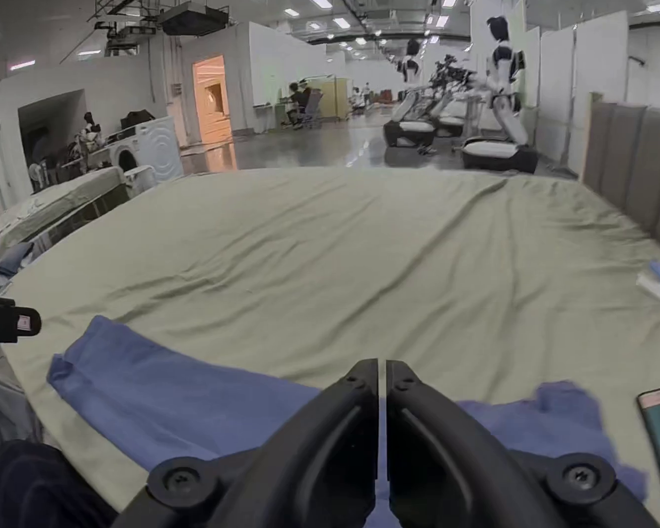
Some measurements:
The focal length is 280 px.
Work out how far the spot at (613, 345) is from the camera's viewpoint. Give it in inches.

9.0 inches

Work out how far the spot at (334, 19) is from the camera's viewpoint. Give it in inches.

236.1 inches

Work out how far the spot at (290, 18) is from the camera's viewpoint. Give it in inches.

243.8 inches

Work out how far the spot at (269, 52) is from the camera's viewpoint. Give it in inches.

244.1 inches

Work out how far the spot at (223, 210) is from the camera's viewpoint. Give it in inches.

30.8 inches

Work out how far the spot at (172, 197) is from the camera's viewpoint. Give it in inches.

39.2 inches

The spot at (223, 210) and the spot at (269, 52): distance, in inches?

309.8 inches

